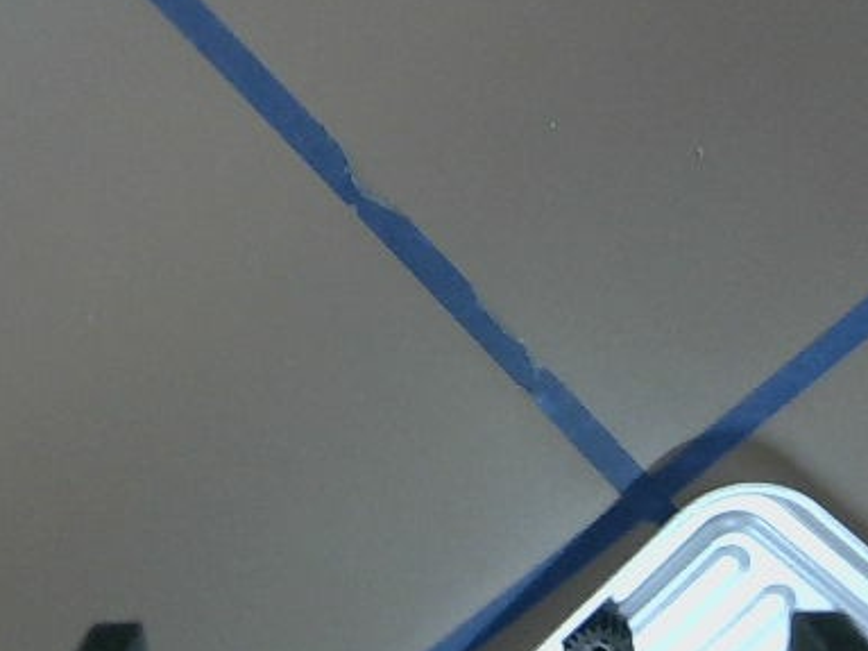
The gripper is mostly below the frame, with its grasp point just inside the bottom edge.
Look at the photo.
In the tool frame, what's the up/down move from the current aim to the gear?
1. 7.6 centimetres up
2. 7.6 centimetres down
2.
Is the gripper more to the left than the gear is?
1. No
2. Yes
2.
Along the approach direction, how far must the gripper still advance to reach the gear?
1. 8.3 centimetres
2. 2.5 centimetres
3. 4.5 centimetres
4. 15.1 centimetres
4.
